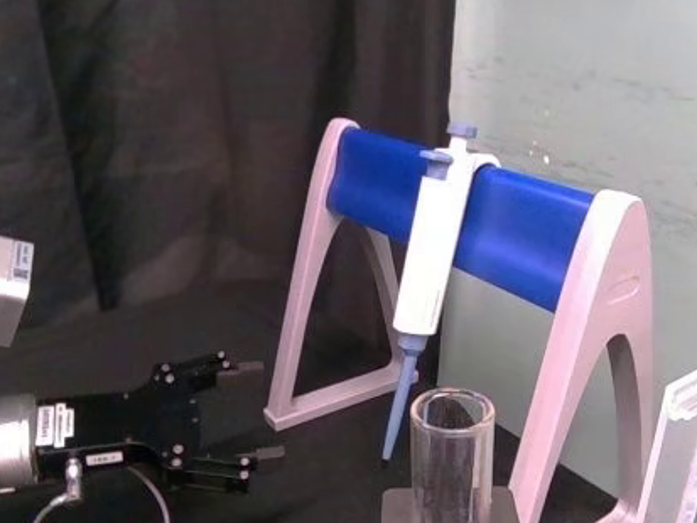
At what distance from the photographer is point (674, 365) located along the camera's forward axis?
2.569 ft

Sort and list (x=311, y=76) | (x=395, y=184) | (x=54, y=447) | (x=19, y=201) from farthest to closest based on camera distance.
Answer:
(x=311, y=76) → (x=19, y=201) → (x=395, y=184) → (x=54, y=447)

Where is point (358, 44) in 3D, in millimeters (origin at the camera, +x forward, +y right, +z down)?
(879, 14, -281)

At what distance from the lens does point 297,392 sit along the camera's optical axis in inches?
26.93

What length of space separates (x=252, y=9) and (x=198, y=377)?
1.691 feet

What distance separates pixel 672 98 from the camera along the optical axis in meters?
0.705

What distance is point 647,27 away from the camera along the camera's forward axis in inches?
27.97

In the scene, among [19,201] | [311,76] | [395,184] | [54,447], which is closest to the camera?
[54,447]

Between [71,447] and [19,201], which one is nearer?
[71,447]

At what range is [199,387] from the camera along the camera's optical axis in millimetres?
487

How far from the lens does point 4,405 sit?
0.409 meters

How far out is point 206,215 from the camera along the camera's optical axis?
35.41 inches

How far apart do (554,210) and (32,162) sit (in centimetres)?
60.0

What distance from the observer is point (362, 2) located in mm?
859

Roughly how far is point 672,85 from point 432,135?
32.7cm

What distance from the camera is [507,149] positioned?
3.021 feet

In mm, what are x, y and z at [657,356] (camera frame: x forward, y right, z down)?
(800, 387, 119)

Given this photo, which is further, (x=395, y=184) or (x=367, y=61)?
(x=367, y=61)

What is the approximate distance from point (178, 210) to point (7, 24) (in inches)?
10.91

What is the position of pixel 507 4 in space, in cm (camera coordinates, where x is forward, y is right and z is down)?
(85.9, 20.5, -33.1)

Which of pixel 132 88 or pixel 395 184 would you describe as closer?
pixel 395 184

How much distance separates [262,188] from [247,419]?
38.0cm

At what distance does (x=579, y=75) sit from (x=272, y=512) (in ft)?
1.998
